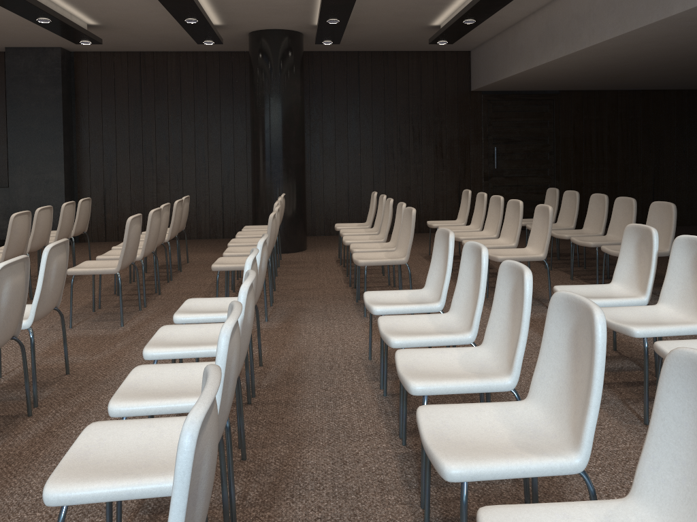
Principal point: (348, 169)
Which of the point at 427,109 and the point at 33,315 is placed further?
the point at 427,109

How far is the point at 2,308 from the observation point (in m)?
2.84

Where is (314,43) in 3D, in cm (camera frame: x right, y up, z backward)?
(-54, 199, -941)

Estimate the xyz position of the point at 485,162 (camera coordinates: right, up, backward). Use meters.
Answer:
(2.39, 0.12, -10.41)

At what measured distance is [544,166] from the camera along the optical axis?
415 inches

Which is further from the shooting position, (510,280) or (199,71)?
(199,71)

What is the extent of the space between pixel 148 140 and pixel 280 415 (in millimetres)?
7594

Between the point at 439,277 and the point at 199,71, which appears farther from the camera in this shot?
the point at 199,71

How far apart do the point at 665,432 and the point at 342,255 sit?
6795 millimetres

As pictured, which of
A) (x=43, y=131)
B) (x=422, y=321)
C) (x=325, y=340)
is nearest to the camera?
(x=422, y=321)

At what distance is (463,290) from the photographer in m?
3.30

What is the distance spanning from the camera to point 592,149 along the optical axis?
34.7 feet

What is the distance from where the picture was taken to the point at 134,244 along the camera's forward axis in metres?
5.07

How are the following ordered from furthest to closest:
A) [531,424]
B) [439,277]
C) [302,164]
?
[302,164] → [439,277] → [531,424]

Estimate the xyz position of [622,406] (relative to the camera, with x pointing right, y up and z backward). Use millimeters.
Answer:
(1472, -1279, -3205)

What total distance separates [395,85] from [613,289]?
22.2 ft

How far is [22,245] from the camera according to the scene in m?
5.63

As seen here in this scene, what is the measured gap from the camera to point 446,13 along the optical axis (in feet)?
24.9

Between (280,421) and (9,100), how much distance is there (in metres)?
8.33

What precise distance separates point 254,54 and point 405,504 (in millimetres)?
6939

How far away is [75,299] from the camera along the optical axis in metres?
5.86

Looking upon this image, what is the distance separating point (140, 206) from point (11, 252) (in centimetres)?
446

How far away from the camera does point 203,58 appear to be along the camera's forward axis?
997cm
